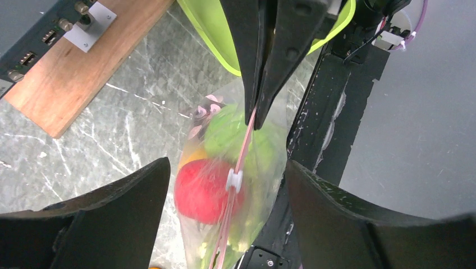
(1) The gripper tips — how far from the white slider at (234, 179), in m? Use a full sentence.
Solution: From the fingertips, the distance to the white slider at (234, 179) comes to 0.022 meters.
